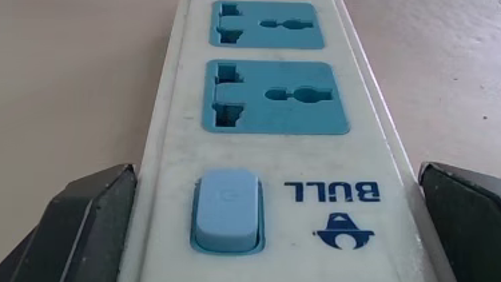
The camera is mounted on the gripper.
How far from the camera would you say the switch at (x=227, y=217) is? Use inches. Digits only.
3.6
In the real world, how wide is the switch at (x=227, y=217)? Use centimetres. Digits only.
1.1
